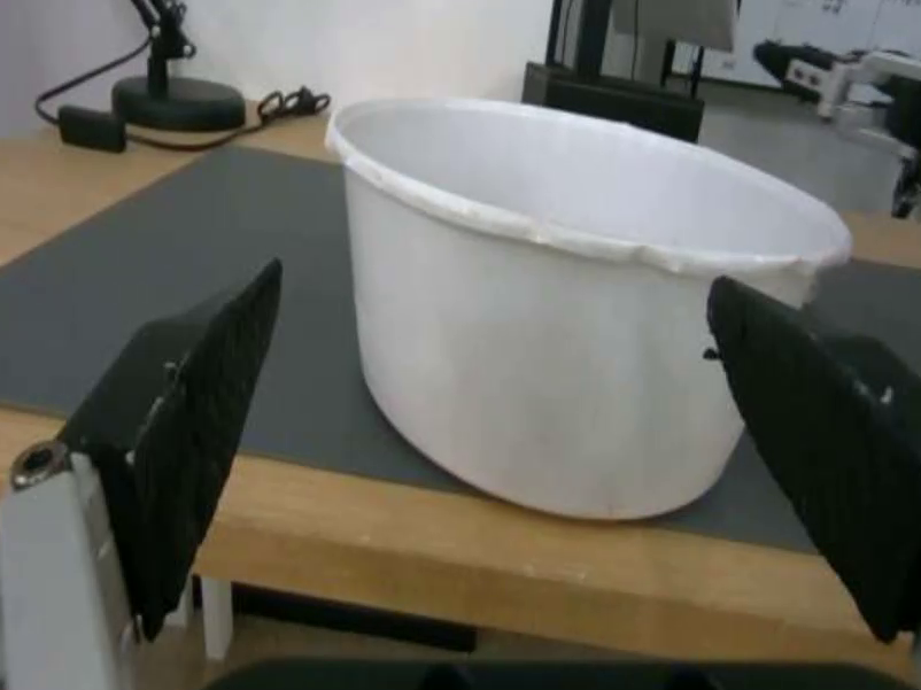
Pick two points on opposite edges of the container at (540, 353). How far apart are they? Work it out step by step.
Physical size ≈ 21.2 cm
Opposite edges: (498, 495), (609, 122)
Apparent size = √((609 - 498)² + (495 - 122)²) = 389 px
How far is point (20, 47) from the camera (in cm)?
77.5
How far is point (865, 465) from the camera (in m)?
0.081
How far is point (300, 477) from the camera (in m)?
0.235
